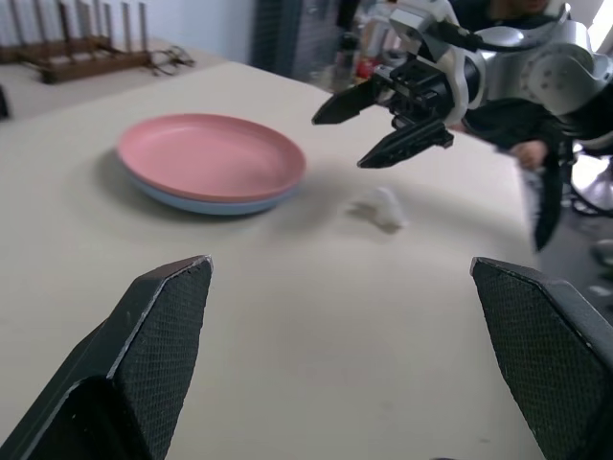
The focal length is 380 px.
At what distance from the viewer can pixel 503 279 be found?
0.089 metres

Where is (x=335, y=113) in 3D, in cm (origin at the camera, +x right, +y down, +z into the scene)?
(2.7, -11.8, 37.4)

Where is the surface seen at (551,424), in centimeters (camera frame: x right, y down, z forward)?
(4.5, 3.6, 6.9)

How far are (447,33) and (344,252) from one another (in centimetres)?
20.5

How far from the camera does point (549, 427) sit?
7.0 centimetres

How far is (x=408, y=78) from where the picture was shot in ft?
1.091

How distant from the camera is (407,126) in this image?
1.063ft

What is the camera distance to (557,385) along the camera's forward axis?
68mm

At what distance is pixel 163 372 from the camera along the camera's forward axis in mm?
71

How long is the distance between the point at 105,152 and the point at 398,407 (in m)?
0.367

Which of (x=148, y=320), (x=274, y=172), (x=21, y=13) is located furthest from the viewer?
(x=21, y=13)

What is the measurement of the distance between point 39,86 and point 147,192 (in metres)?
0.328

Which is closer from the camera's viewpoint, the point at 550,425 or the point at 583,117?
the point at 550,425

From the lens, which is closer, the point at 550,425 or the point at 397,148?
the point at 550,425

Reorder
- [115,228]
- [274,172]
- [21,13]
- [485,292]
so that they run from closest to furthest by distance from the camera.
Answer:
[485,292], [115,228], [274,172], [21,13]

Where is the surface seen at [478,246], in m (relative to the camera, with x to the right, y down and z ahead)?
(0.178, 0.015, 0.394)

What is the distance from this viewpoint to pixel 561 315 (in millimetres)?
68

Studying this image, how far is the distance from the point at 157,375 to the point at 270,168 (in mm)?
367

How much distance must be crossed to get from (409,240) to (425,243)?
0.017 m

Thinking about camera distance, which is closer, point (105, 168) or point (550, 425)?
point (550, 425)

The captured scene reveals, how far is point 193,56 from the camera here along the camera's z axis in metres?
0.749

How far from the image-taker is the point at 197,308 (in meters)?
0.093

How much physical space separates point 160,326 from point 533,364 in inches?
2.89
